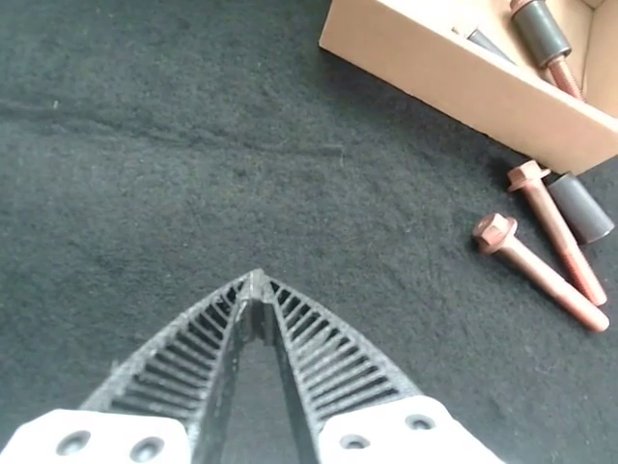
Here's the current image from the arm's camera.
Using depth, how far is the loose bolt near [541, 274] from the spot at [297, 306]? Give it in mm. 134 millimetres
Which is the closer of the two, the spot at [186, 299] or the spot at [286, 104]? the spot at [186, 299]
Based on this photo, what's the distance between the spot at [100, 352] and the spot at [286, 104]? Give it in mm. 123 millimetres
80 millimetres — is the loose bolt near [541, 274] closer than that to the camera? no
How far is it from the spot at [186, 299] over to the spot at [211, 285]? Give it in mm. 10 millimetres
